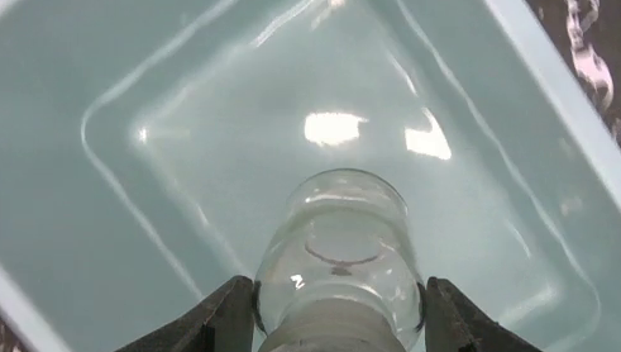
How far back from the lens is pixel (47, 255)? Report lengths in inches. Round it. 9 inches
Of pixel (579, 113) and pixel (118, 58), which sits deeper in the scene? Pixel (118, 58)
how far is pixel (615, 310) from pixel (411, 41) in real life
Report lengths in inches. Round it. 7 inches
